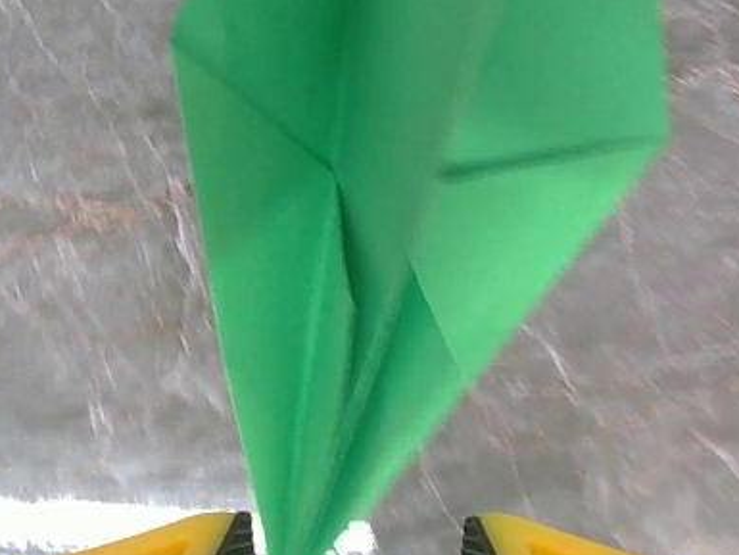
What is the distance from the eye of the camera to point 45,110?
144 mm

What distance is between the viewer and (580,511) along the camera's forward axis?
7.08 inches

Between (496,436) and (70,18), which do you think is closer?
(70,18)

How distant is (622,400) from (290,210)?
0.289 feet

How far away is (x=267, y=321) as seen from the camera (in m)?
0.15

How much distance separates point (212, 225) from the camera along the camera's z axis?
152mm

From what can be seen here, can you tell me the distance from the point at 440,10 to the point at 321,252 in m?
0.05

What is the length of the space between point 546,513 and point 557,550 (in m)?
0.11

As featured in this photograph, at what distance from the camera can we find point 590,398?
173mm

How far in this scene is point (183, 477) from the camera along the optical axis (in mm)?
167

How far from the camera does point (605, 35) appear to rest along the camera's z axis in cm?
14.7

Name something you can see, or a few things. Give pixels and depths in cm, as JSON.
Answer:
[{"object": "paper plane", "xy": [405, 156], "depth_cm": 13.8}]

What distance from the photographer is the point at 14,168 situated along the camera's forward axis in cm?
14.6

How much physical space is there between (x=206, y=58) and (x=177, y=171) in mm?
23

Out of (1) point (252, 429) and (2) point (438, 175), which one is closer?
(2) point (438, 175)

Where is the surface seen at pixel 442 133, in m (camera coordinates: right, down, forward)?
(0.013, -0.026, 0.137)

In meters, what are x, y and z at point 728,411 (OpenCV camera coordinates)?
(0.084, 0.032, 0.177)
